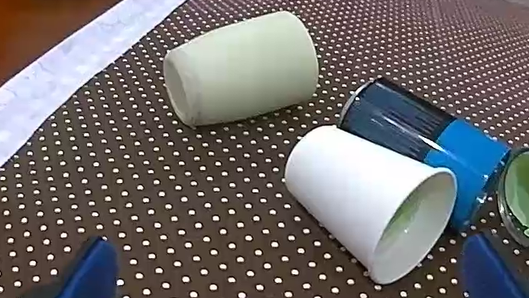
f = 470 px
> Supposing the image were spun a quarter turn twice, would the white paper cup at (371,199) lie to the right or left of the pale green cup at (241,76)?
left
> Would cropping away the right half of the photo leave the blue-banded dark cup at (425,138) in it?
no
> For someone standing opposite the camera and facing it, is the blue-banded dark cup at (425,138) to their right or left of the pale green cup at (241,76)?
left
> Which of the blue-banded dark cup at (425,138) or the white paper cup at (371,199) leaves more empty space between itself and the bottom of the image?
the blue-banded dark cup
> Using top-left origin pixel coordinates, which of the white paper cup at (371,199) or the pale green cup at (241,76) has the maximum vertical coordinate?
the white paper cup
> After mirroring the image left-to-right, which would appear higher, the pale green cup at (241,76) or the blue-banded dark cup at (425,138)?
the pale green cup
